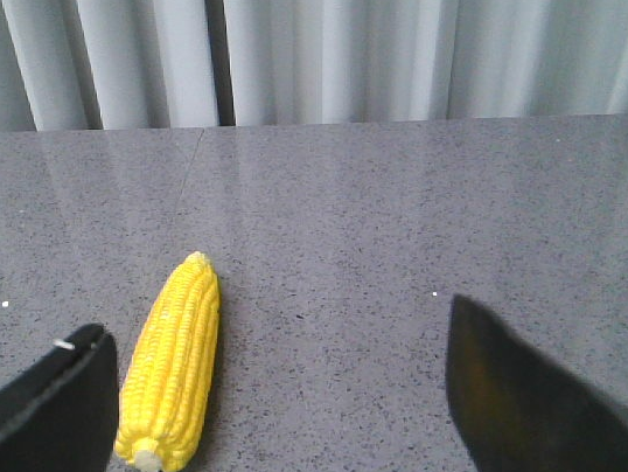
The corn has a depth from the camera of 321 millimetres.
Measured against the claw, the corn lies left.
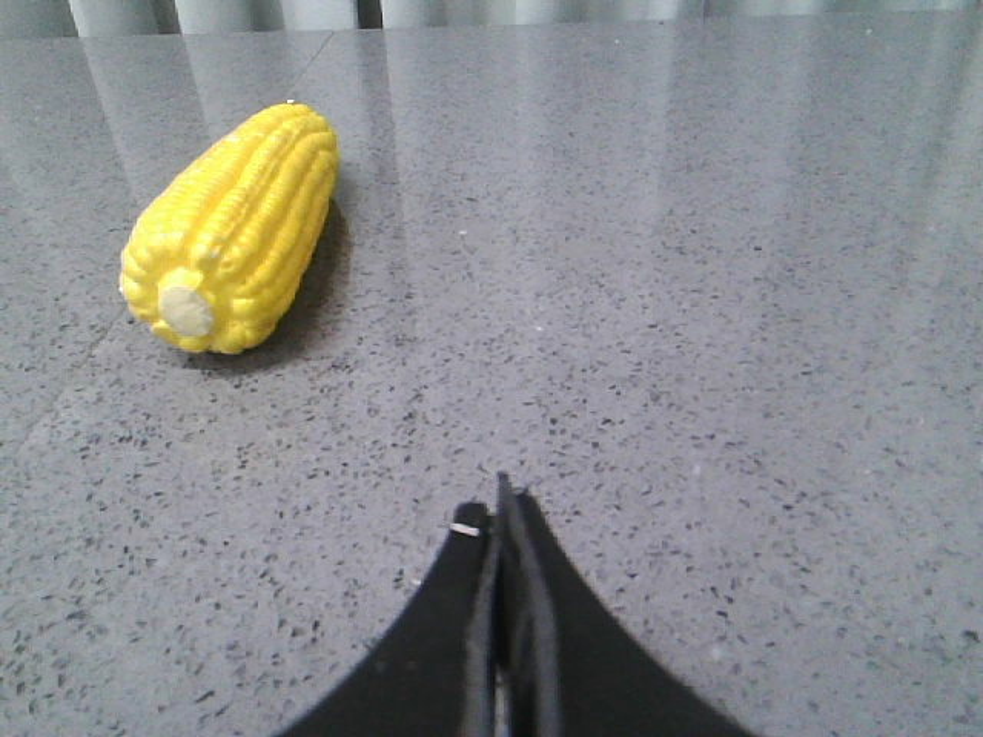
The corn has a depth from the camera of 219 millimetres.
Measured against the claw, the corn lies left.
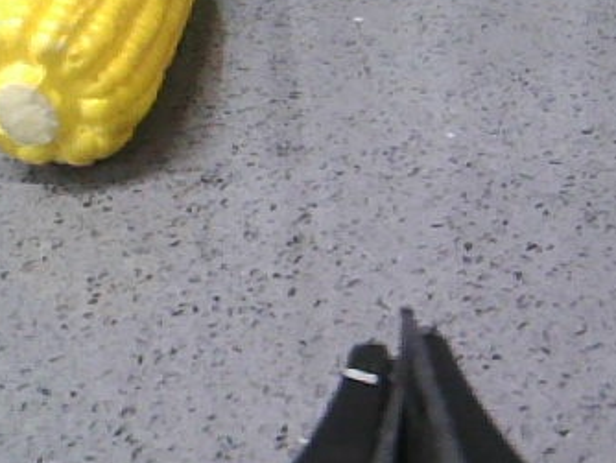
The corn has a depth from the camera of 218 millimetres.
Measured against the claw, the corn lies left.
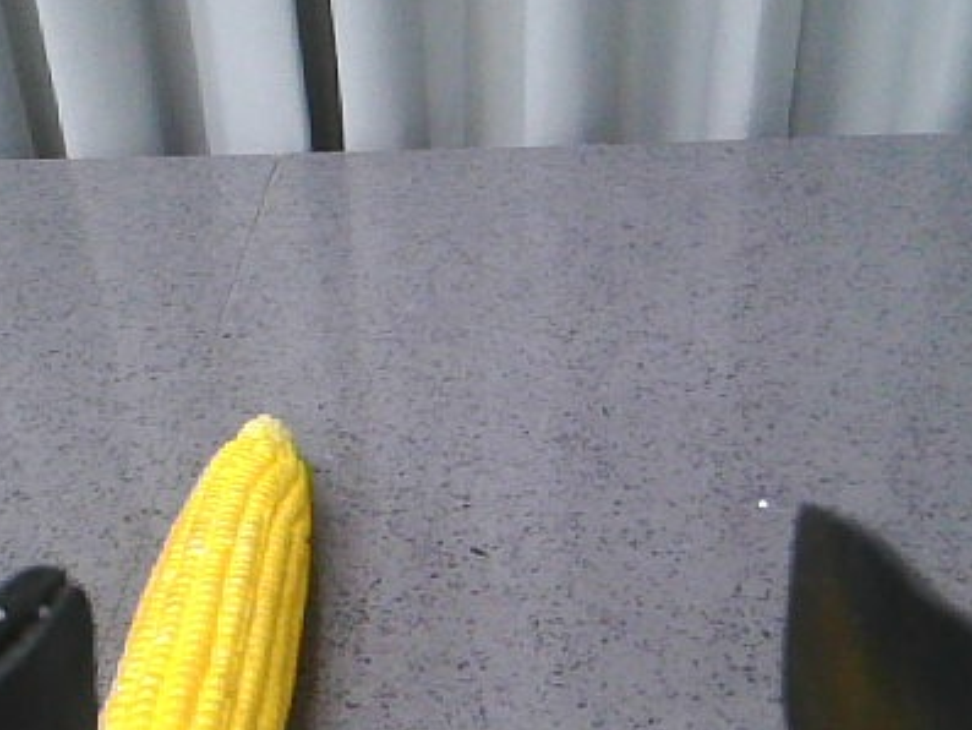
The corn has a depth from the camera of 314 millimetres.
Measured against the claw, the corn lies left.
